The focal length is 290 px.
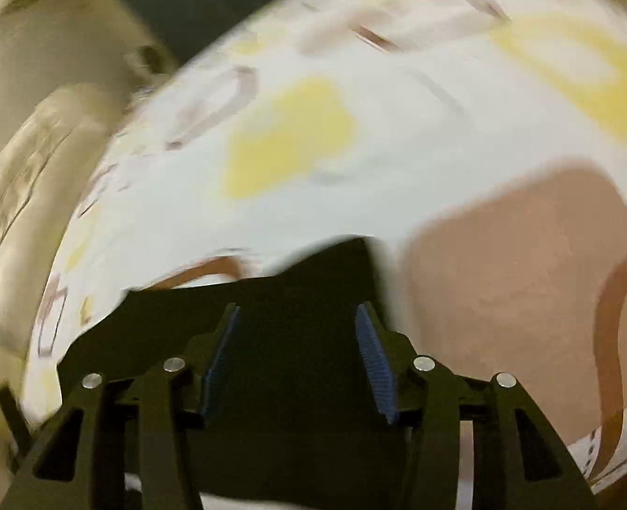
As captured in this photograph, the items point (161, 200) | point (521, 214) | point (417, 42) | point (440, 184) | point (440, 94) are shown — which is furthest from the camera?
point (161, 200)

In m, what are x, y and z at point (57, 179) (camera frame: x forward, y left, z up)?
(0.965, 1.273, 0.358)

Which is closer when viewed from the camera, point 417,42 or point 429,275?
point 429,275

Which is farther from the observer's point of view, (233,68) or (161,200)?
(233,68)

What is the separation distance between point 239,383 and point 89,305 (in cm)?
48.2

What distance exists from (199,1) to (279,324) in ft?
10.69

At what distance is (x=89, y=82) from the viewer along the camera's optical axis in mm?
1521

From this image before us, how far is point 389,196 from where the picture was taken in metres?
0.23

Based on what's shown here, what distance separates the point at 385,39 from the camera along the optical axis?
0.37 m

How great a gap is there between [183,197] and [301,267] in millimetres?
285

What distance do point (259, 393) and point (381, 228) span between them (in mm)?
153

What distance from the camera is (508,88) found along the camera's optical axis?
0.21 meters

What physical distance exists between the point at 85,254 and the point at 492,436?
2.890 ft

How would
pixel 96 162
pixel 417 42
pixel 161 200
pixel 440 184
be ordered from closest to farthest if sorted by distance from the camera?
pixel 440 184 → pixel 417 42 → pixel 161 200 → pixel 96 162

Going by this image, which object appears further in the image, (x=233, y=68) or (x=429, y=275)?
(x=233, y=68)

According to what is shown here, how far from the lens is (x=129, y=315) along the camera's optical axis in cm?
31.3

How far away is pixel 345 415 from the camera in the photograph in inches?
6.02

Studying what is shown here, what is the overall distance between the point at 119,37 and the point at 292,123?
3384mm

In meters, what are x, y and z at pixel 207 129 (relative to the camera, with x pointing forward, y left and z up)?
(0.512, 0.214, 0.253)

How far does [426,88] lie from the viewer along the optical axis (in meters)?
0.27

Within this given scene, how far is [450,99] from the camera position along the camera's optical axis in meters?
0.24

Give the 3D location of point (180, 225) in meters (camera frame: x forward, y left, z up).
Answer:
(0.378, 0.191, 0.041)

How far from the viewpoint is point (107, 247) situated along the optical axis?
0.52m
